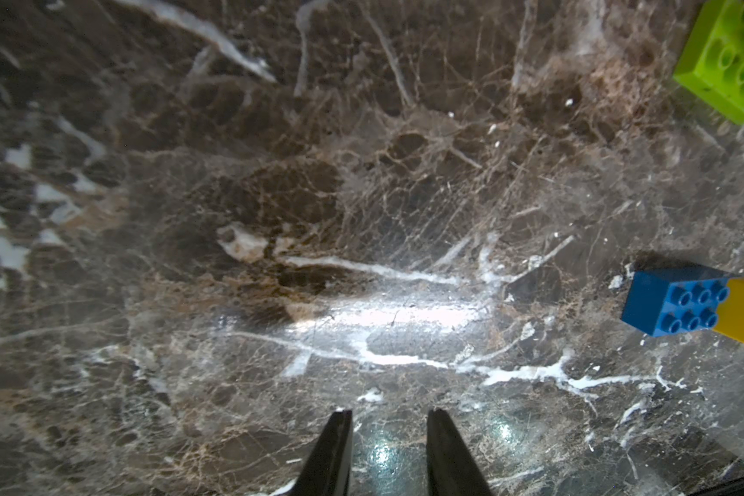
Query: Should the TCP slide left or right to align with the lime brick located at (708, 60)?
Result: Right.
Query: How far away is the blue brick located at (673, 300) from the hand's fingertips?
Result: 0.174 m.
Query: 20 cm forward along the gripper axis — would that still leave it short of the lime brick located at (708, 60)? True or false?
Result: False.
